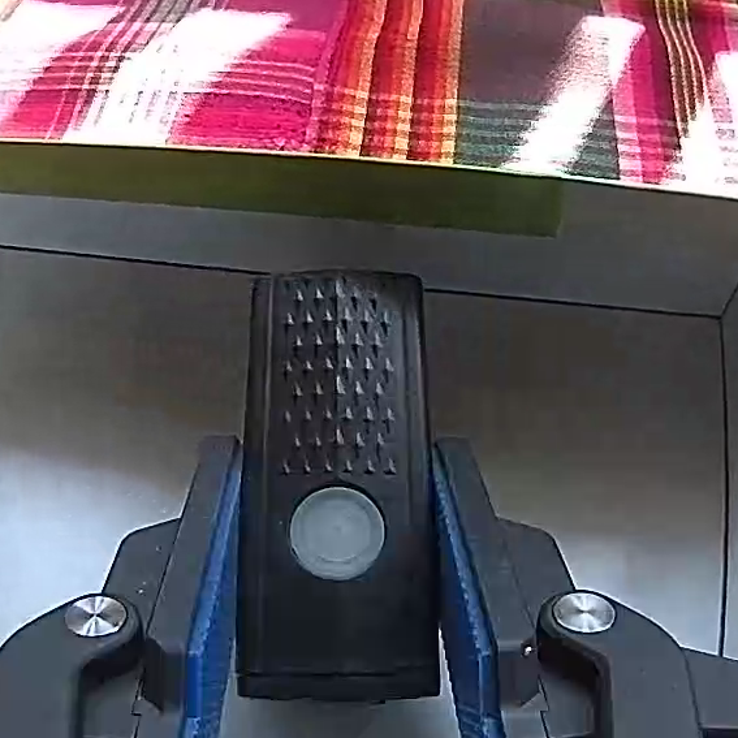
### Tell me the width of the black light @ (337, 431) in the real world.
2.7 cm

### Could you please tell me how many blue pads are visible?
Two

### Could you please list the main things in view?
Black textured device, gripper, plaid fabric, grey surfaces

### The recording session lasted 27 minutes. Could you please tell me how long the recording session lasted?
27 minutes

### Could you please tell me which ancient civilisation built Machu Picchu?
Machu Picchu was built by the Inca civilisation in the fifteenth century.

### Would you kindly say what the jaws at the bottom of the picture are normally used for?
They are normally used for grasping and holding objects.

